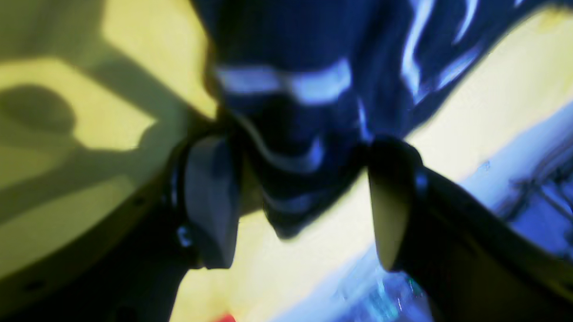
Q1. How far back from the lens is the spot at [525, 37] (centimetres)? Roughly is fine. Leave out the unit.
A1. 18

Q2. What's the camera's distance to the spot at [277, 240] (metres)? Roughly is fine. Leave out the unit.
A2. 0.20

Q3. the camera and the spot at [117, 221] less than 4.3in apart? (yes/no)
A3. yes

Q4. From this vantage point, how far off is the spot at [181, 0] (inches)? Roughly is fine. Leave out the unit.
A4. 3

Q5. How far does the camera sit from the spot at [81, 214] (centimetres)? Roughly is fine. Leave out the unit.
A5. 11

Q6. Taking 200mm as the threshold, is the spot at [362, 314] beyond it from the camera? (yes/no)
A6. yes

